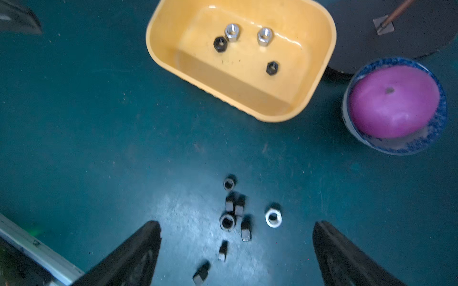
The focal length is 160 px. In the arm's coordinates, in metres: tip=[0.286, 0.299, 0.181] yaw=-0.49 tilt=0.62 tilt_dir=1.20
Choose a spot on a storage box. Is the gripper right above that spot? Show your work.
Storage box: at (235, 84)
Where the gripper would land: (242, 189)
Error right in the image ≈ -0.011 m
Error up in the image ≈ 0.169 m
Image right, in the arm's axes = (cos(yaw), sin(yaw)) = (cos(-0.49), sin(-0.49)) = (0.882, -0.471)
Image up, in the arm's axes = (-sin(yaw), cos(yaw)) = (0.471, 0.882)
Move = error right × image right + error up × image up = -0.011 × (0.882, -0.471) + 0.169 × (0.471, 0.882) = (0.070, 0.154) m
Target = tip + move = (0.286, 0.299) + (0.070, 0.154) = (0.356, 0.453) m
Distance to move = √(0.070² + 0.154²) = 0.169 m
Lined up (within 0.02 m)? 0.169 ≥ 0.02, so no
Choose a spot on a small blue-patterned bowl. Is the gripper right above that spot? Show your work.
Small blue-patterned bowl: at (396, 148)
Where the gripper would land: (242, 189)
Error right in the image ≈ 0.198 m
Error up in the image ≈ 0.057 m
Image right, in the arm's axes = (cos(yaw), sin(yaw)) = (cos(-0.49), sin(-0.49)) = (0.882, -0.471)
Image up, in the arm's axes = (-sin(yaw), cos(yaw)) = (0.471, 0.882)
Move = error right × image right + error up × image up = 0.198 × (0.882, -0.471) + 0.057 × (0.471, 0.882) = (0.201, -0.043) m
Target = tip + move = (0.286, 0.299) + (0.201, -0.043) = (0.487, 0.256) m
Distance to move = √(0.201² + (-0.043)²) = 0.206 m
Lined up (within 0.02 m)? 0.206 ≥ 0.02, so no
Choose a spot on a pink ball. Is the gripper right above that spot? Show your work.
Pink ball: at (391, 103)
Where the gripper would land: (242, 189)
Error right in the image ≈ 0.174 m
Error up in the image ≈ 0.102 m
Image right, in the arm's axes = (cos(yaw), sin(yaw)) = (cos(-0.49), sin(-0.49)) = (0.882, -0.471)
Image up, in the arm's axes = (-sin(yaw), cos(yaw)) = (0.471, 0.882)
Move = error right × image right + error up × image up = 0.174 × (0.882, -0.471) + 0.102 × (0.471, 0.882) = (0.202, 0.008) m
Target = tip + move = (0.286, 0.299) + (0.202, 0.008) = (0.488, 0.307) m
Distance to move = √(0.202² + 0.008²) = 0.202 m
Lined up (within 0.02 m)? 0.202 ≥ 0.02, so no
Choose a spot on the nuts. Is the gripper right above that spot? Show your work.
Nuts: at (232, 32)
Where the gripper would land: (242, 189)
Error right in the image ≈ -0.017 m
Error up in the image ≈ 0.256 m
Image right, in the arm's axes = (cos(yaw), sin(yaw)) = (cos(-0.49), sin(-0.49)) = (0.882, -0.471)
Image up, in the arm's axes = (-sin(yaw), cos(yaw)) = (0.471, 0.882)
Move = error right × image right + error up × image up = -0.017 × (0.882, -0.471) + 0.256 × (0.471, 0.882) = (0.106, 0.234) m
Target = tip + move = (0.286, 0.299) + (0.106, 0.234) = (0.392, 0.533) m
Distance to move = √(0.106² + 0.234²) = 0.257 m
Lined up (within 0.02 m)? 0.257 ≥ 0.02, so no
